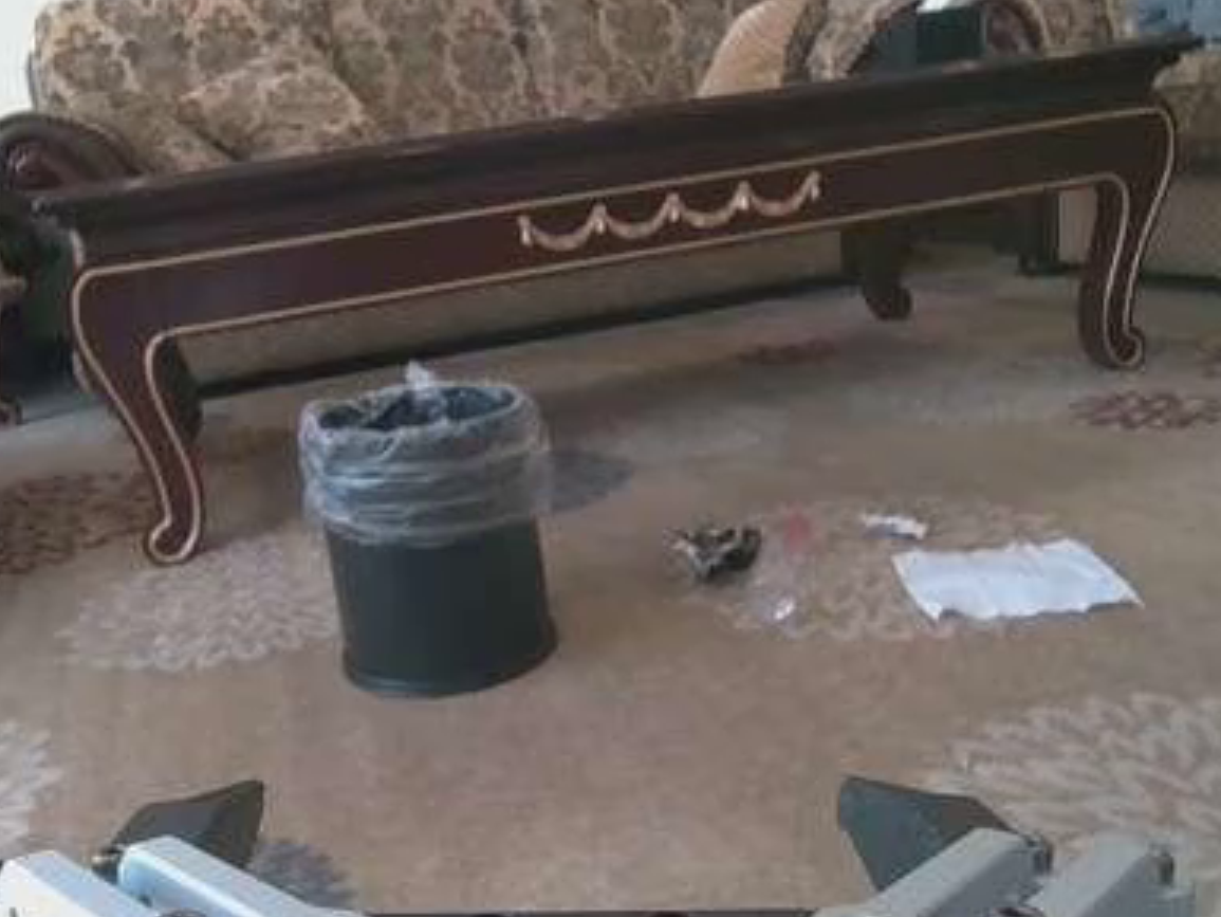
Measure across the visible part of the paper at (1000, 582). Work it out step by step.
Real size ≈ 21.4 cm
Edge pixels: (904, 589), (1122, 575)
Apparent size = √((1122 − 904)² + (589 − 575)²) = 218 px
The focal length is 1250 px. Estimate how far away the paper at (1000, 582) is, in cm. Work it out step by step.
Distance from the camera = focal length × real size / apparent size = 1250 × 21.4 / 218 = 122.7 cm
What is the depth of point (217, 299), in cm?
165.4
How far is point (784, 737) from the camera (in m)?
1.046
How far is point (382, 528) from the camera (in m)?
1.171
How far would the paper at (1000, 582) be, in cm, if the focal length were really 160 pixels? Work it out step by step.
Distance from the camera = focal length × real size / apparent size = 160 × 21.4 / 218 = 15.7 cm
